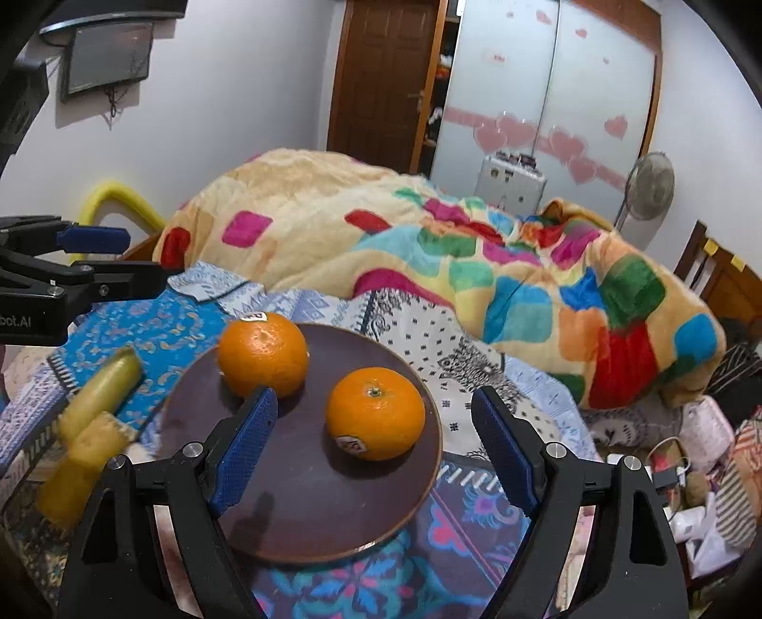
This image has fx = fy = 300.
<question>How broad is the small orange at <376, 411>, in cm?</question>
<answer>About 6.0 cm across.</answer>
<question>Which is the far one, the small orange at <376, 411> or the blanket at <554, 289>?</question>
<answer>The blanket is deeper.</answer>
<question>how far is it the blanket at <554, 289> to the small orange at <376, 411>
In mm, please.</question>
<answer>The distance is about 475 mm.</answer>
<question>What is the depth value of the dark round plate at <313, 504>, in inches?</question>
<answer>Maybe 5.9 in.</answer>
